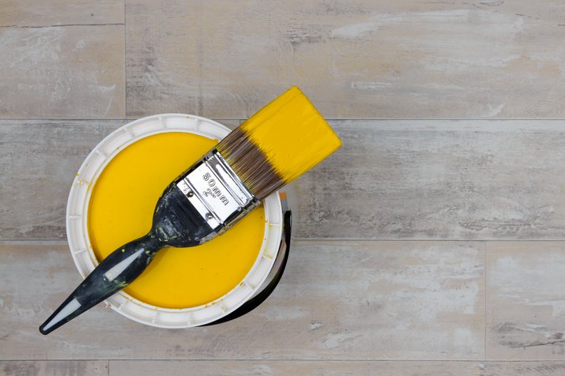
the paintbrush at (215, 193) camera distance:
572 mm
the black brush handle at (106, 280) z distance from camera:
581 mm
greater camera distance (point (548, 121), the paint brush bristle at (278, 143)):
Point (548, 121)
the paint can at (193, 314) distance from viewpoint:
607 mm
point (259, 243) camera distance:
608 mm
